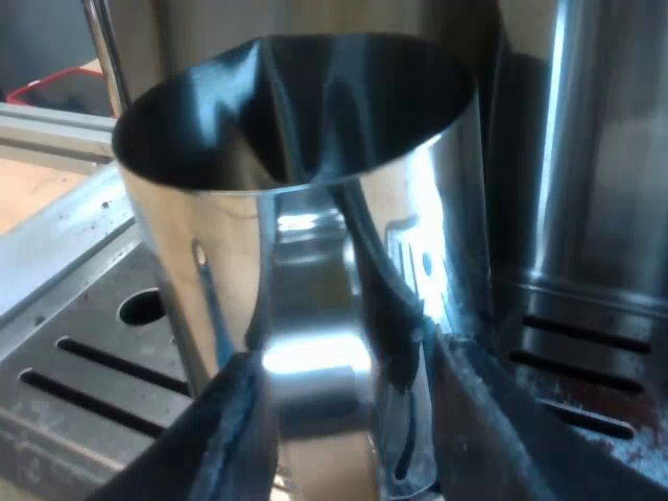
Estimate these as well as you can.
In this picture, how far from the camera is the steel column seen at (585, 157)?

18.7 cm

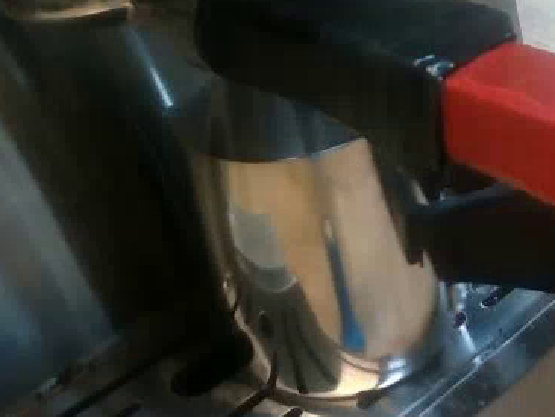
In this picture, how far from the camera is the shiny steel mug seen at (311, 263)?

26.8 cm

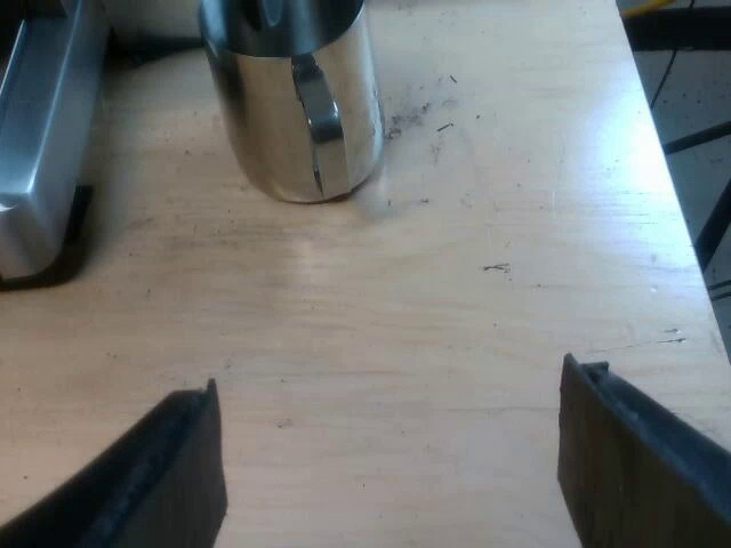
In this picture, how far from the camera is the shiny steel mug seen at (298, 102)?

29.5 cm

